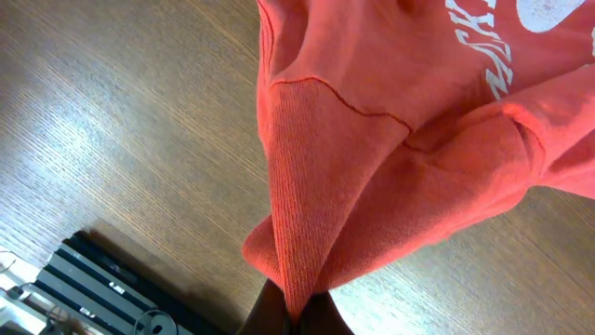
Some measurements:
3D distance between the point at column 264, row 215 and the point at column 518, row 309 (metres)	0.261
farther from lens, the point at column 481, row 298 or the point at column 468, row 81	point at column 481, row 298
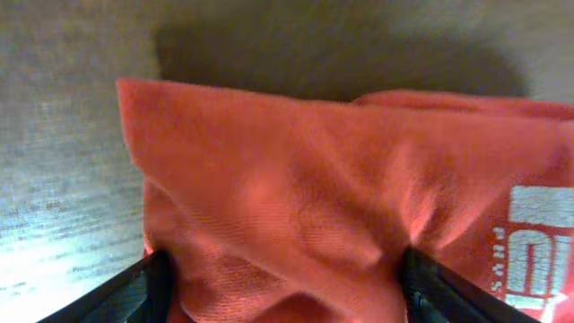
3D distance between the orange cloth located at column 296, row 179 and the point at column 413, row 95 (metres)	0.060
